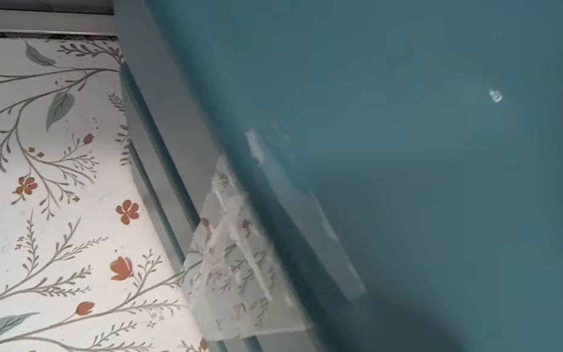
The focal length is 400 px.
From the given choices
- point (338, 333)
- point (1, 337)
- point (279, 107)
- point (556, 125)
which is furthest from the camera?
point (1, 337)

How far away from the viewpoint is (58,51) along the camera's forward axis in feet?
1.095

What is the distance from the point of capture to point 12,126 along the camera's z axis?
0.996ft

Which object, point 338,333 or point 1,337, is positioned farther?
point 1,337

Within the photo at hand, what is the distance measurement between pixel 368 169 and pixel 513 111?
62 mm

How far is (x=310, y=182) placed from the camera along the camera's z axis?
104 mm

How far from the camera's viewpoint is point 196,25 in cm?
10.9

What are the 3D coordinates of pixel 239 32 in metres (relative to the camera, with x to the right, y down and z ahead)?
(-0.012, -0.038, 0.116)

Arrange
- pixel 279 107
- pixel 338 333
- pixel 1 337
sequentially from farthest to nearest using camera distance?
1. pixel 1 337
2. pixel 279 107
3. pixel 338 333

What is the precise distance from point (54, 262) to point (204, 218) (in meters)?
0.186

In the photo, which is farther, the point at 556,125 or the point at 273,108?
the point at 556,125

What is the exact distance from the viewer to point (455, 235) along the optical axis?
11.0cm

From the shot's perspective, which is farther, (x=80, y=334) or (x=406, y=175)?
(x=80, y=334)

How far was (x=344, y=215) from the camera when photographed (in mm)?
104

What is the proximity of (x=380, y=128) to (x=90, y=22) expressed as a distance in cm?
33.3

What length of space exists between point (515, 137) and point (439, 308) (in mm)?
64

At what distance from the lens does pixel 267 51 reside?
116 mm

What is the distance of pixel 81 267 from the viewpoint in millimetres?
284

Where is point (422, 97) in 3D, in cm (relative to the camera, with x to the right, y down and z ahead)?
(4.4, -2.3, 12.6)

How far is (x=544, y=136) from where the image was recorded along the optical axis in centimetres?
13.4

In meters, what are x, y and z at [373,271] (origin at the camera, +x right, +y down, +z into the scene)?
(0.023, 0.022, 0.100)

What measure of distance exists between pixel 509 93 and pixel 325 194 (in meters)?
0.081

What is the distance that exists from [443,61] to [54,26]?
33.8 cm
